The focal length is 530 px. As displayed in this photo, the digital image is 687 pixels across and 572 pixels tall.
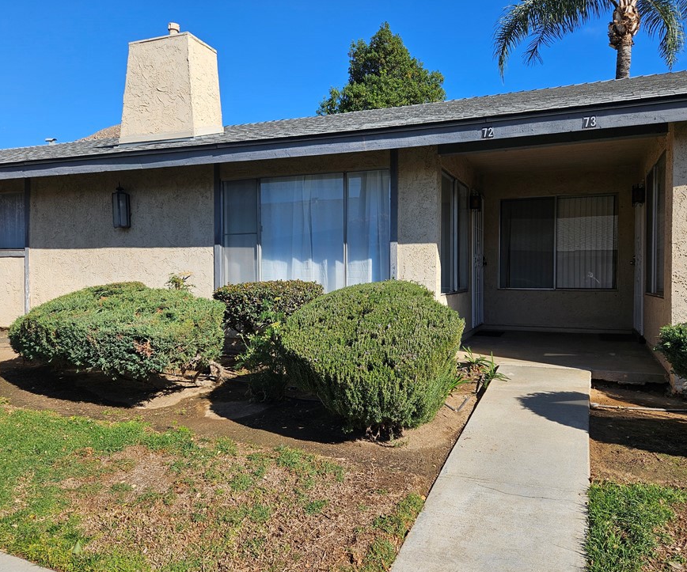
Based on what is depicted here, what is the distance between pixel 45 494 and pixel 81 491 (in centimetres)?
22

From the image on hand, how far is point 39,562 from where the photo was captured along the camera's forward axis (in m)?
2.76

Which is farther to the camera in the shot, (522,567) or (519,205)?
(519,205)

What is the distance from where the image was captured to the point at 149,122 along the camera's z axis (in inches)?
368

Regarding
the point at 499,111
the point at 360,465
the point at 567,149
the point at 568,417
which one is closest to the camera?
the point at 360,465

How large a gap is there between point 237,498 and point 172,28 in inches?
347

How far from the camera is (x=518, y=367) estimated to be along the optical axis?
6506 mm

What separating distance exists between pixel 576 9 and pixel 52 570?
1670 centimetres

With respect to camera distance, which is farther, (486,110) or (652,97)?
(486,110)

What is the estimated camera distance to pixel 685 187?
18.5 feet

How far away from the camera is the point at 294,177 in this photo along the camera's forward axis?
7986 mm

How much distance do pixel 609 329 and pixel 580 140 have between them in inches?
174

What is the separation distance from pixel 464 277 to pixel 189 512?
6.41 m

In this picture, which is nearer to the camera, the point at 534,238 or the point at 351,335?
the point at 351,335

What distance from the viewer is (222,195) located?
27.5 ft

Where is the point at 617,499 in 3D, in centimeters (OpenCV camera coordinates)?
(169, 131, 325)

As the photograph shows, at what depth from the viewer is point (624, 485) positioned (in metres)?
3.49

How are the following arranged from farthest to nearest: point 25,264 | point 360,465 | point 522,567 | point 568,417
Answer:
point 25,264, point 568,417, point 360,465, point 522,567

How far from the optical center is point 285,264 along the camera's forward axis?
26.7 ft

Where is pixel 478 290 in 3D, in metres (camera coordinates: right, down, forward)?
(2.49, 0.09, 9.78)

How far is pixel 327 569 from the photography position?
105 inches

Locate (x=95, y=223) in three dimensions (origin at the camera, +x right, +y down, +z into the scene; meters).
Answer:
(-4.33, -1.09, 9.27)

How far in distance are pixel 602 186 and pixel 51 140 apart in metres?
17.8
